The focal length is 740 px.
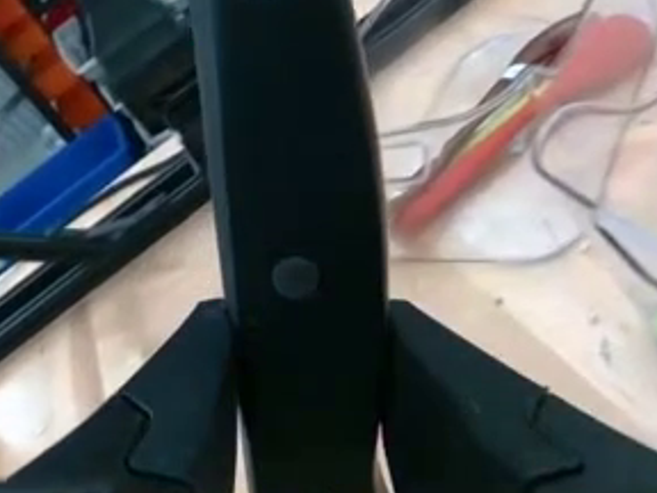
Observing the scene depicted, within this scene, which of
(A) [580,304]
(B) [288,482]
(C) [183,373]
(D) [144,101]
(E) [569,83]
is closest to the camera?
(C) [183,373]

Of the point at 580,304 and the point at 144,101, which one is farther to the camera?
the point at 144,101

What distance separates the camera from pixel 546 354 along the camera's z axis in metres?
0.35

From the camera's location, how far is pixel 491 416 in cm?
7.2

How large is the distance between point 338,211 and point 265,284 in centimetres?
1.3

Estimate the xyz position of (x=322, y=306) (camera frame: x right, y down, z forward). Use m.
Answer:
(-0.001, 0.007, 0.093)

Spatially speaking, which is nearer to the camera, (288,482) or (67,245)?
(288,482)

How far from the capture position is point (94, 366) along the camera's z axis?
54.2cm

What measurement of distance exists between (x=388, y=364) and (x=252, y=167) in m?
0.03

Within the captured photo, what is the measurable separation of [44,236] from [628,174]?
448 millimetres

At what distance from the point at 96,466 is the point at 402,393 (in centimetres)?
4.2

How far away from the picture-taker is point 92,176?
2247mm

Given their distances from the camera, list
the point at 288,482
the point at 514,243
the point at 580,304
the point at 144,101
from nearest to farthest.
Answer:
the point at 288,482, the point at 580,304, the point at 514,243, the point at 144,101

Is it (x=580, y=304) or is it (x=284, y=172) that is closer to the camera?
(x=284, y=172)

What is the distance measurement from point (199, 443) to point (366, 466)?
0.137 ft

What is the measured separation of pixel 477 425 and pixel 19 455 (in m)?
0.52

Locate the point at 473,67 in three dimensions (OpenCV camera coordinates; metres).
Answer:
(0.106, -0.134, 0.558)

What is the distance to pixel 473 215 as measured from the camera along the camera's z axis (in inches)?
17.51

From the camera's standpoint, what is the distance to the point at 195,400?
0.235 ft

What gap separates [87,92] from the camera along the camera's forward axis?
8.238ft

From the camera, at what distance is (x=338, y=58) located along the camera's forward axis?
87 millimetres

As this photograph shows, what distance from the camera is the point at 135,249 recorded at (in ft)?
2.06

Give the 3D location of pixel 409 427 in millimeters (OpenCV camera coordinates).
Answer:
(9, 21, 88)
